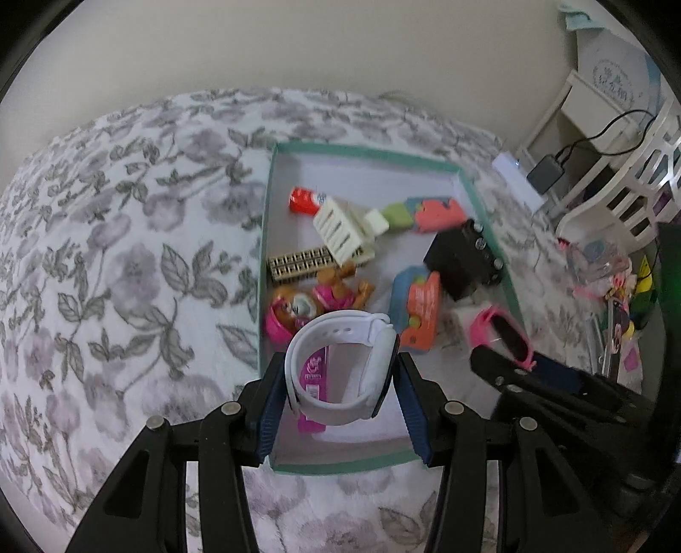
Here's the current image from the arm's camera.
width (the white smartwatch at (346,325)) ... 4.6 centimetres
range to the white smartwatch at (346,325) ... 13.3 centimetres
